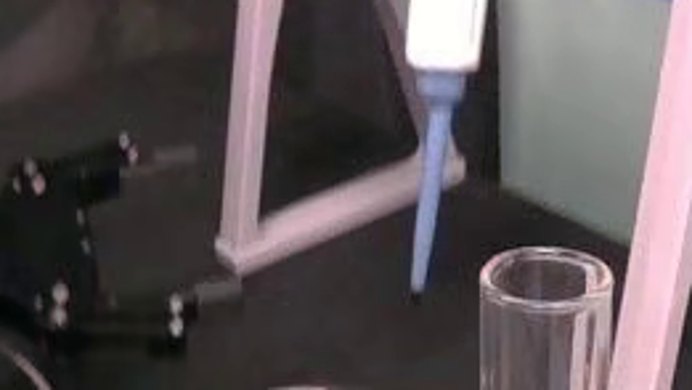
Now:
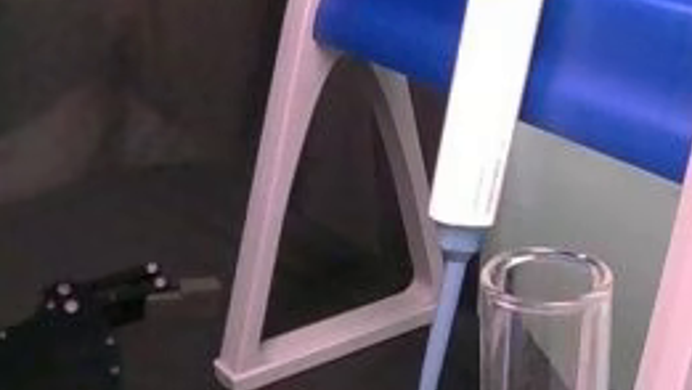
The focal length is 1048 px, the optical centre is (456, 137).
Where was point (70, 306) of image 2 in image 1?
[37, 185]
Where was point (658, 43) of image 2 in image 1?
out of view
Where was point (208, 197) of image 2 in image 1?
[208, 82]
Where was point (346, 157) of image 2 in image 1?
[351, 34]
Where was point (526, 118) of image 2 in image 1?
out of view
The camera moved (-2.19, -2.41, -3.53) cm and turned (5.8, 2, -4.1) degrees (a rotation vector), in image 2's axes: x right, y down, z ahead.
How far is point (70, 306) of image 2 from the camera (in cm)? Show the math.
Match in image 1: (37, 185)
Lens distortion: small
Corrected for the turn = (37, 185) rotated by (-5.8, -2, 4.1) degrees = (-16, 261)
Disparity in x = -16 - 70 = -86 px
Pixels from centre = -16 - 456 = -472 px
Depth = (focal length · move right - pixels from centre · move ahead) / disparity = (1048 · (-2.19) - (-472) · (-3.53)) / (-86) = (-2295.12 - 1666.16) / (-86) = -3961.28 / (-86) = 46.1 cm
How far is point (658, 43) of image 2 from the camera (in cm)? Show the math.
Match in image 1: out of view, so can't triangulate
Estimated depth ≈ 39.8 cm
